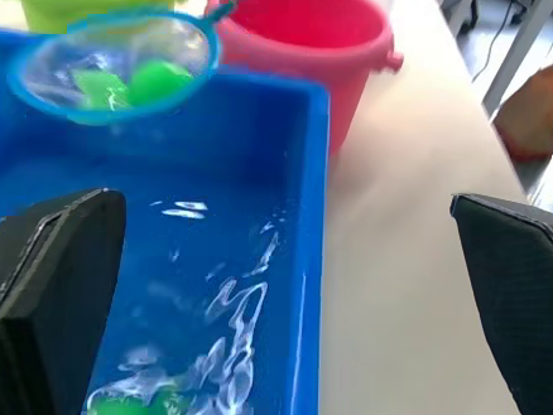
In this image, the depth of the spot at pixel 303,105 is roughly 23.9 centimeters.
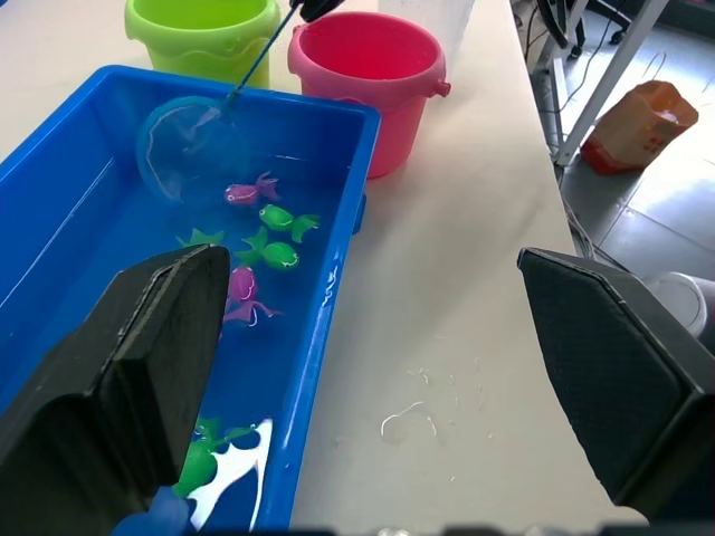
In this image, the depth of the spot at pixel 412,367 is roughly 22.8 centimeters.
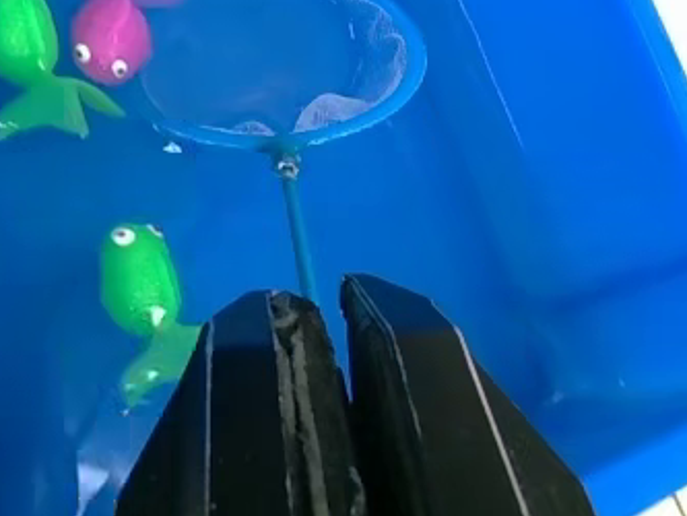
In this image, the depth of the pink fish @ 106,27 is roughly 17.6 centimeters.
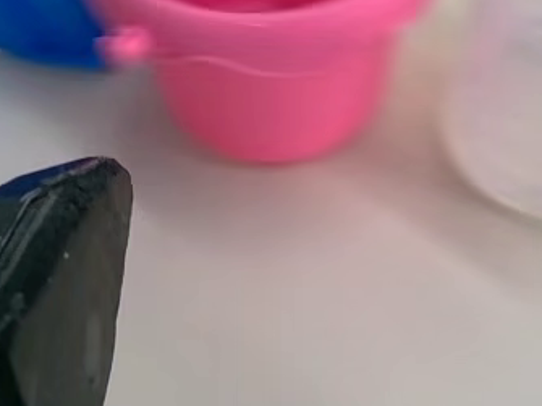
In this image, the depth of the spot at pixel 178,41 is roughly 16.6 centimeters.
